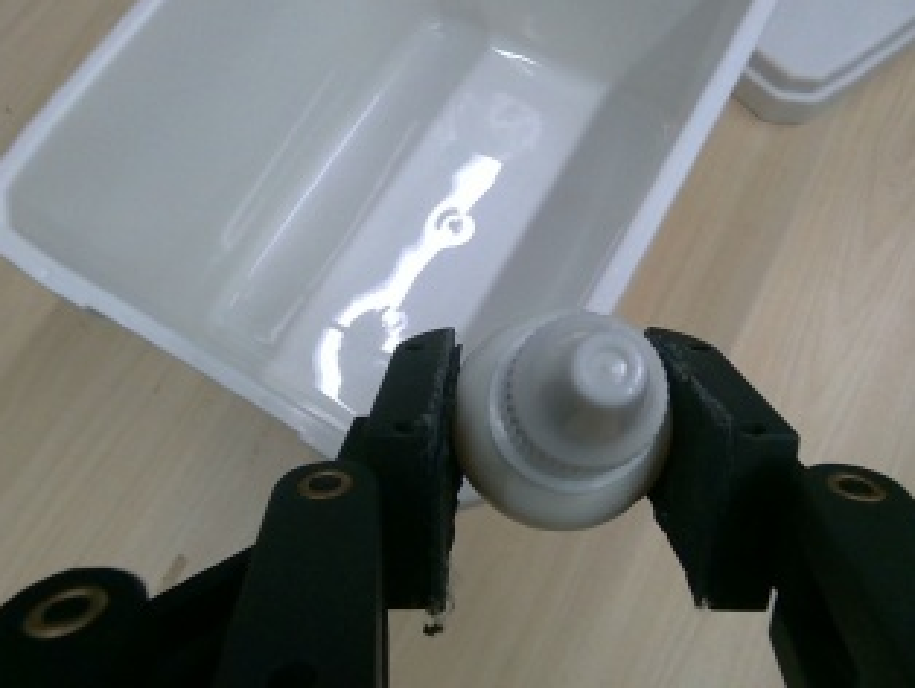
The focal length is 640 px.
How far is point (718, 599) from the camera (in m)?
0.08
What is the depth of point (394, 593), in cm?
7.9
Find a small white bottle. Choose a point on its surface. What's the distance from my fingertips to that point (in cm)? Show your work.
Where the fingertips would meet: pixel (549, 380), depth ≈ 11.4 cm
Small white bottle: pixel (563, 427), depth ≈ 7.9 cm
Forward = object depth - fingertip depth = 7.9 - 11.4 = -3.5 cm
Right of the fingertips ≈ -0.1 cm
Down from the fingertips ≈ 0.4 cm
Distance = sqrt(forward^2 + right^2 + down^2) = sqrt((-3.5)^2 + (-0.1)^2 + 0.4^2) = 3.5 cm
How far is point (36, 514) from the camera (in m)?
0.28
